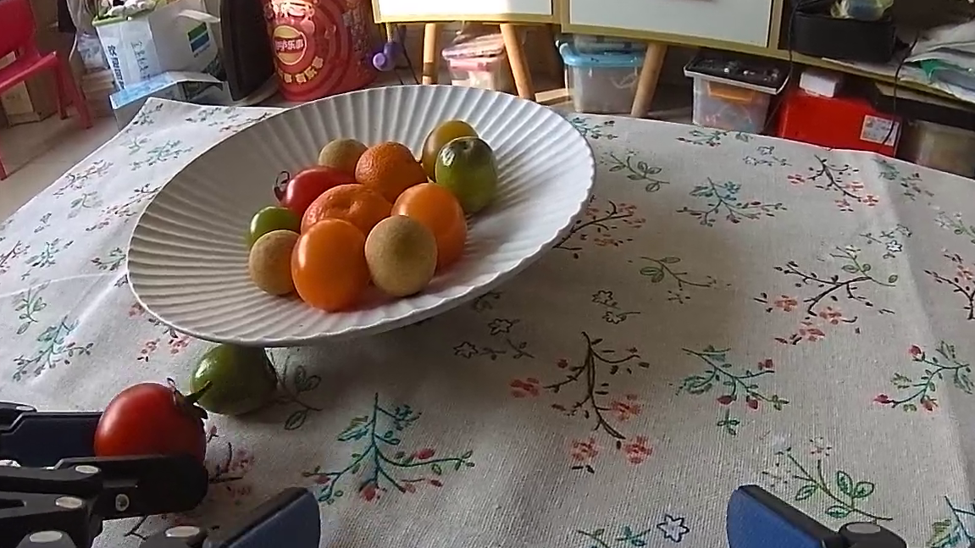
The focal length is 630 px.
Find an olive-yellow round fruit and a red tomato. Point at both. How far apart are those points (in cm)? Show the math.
Olive-yellow round fruit: at (402, 249), depth ≈ 21.1 cm
Red tomato: at (148, 417), depth ≈ 17.5 cm
Gap in the image plane ≈ 9.6 cm
Depth gap = 21.1 − 17.5 = 3.6 cm
Distance = √(gap in the image plane² + depth gap²) = √(9.6² + 3.6²) = 10.3 cm
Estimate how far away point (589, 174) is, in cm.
25.1
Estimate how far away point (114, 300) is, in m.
0.276
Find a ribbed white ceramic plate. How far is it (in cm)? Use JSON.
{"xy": [186, 253], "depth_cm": 25.5}
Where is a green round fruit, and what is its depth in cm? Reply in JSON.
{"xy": [238, 379], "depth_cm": 21.2}
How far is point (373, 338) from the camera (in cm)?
24.6
